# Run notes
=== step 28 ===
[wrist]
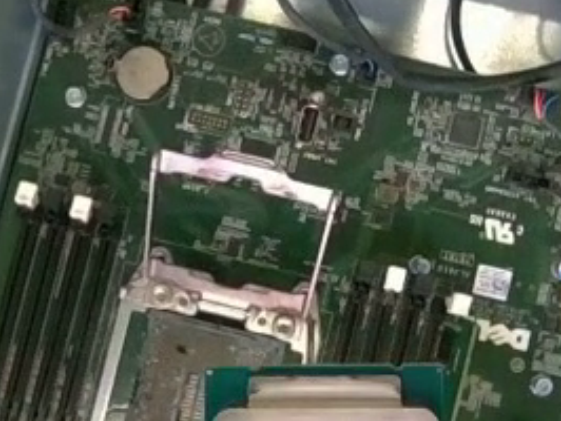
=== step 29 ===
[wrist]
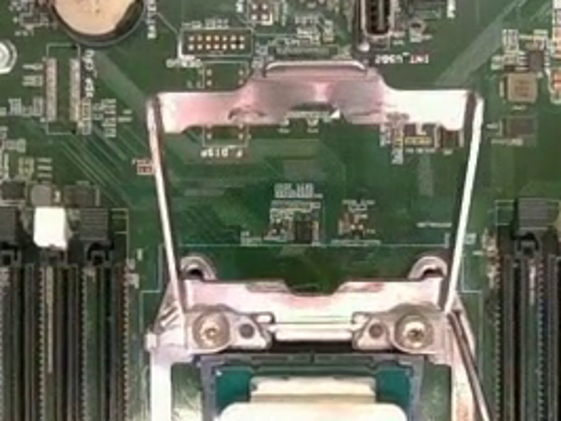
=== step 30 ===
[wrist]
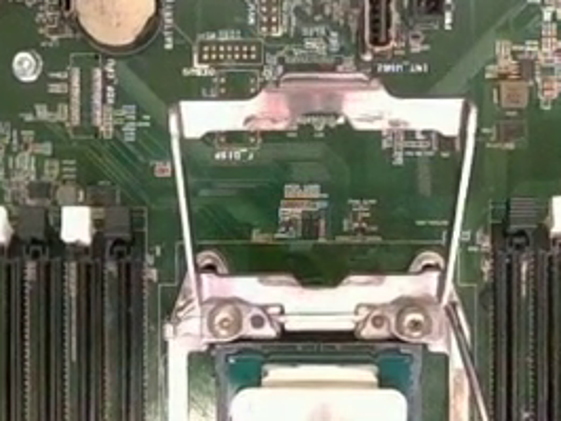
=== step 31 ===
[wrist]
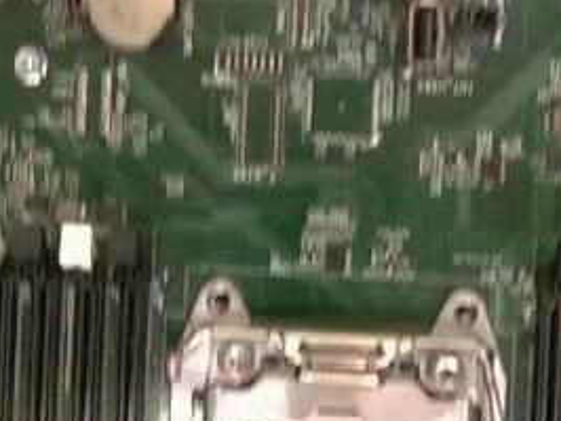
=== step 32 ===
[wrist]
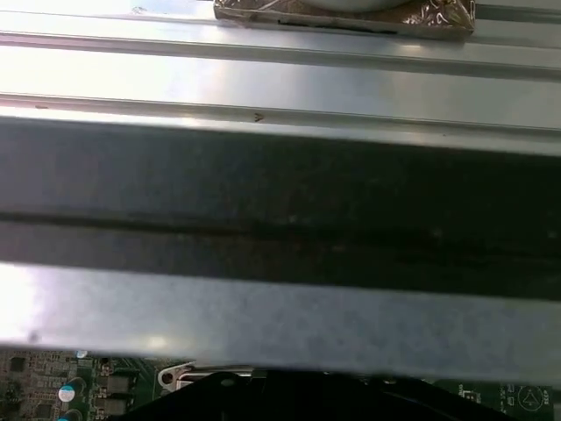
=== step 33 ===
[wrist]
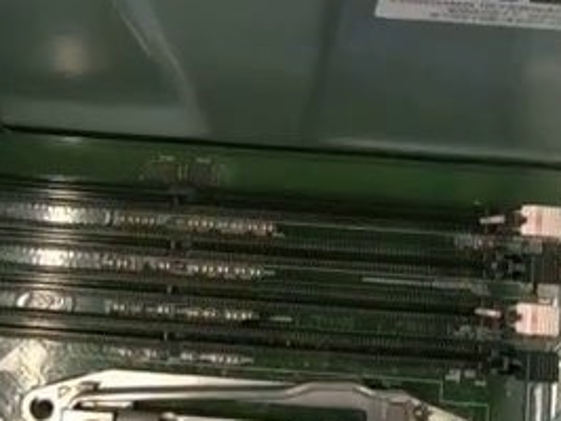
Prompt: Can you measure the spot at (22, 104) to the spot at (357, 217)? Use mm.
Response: ~78 millimetres

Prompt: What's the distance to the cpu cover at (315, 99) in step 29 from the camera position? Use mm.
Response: ~194 millimetres

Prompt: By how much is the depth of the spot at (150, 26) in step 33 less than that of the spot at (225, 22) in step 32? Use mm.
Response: 109 millimetres

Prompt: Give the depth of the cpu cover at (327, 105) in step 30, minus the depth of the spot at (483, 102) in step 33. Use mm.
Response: 74 millimetres

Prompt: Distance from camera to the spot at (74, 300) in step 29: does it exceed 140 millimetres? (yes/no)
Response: yes

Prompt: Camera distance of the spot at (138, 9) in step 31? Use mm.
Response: ~185 millimetres

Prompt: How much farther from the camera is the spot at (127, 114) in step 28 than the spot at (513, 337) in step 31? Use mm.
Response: 124 millimetres

